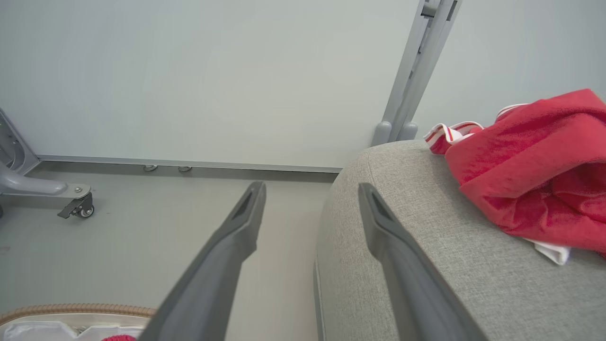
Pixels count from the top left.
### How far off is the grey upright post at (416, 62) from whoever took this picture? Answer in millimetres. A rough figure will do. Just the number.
488

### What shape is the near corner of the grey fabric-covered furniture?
It is smoothly rounded rather than sharp.

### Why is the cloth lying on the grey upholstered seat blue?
The cloth on the grey seat is actually red, with some white parts.

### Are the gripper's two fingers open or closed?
open

